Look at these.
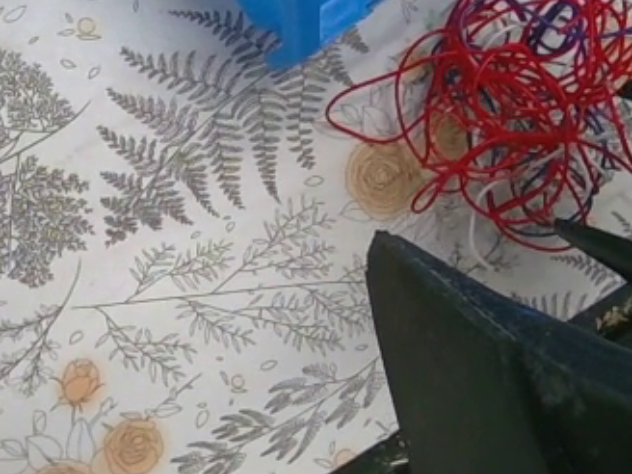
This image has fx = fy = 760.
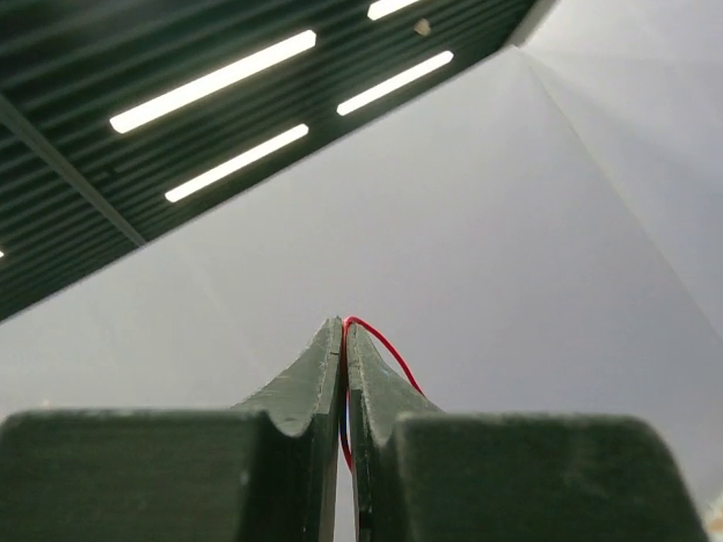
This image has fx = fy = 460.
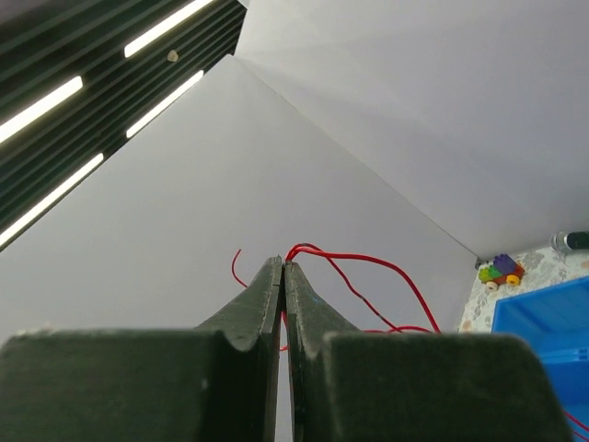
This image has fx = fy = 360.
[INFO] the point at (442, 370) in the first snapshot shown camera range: 12cm
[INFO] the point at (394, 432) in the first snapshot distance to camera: 40cm
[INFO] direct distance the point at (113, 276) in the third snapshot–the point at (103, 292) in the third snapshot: 4cm
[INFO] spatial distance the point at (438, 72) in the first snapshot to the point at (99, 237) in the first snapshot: 18cm
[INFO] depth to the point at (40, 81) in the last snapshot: 219cm
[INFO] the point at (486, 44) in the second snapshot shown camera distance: 437cm
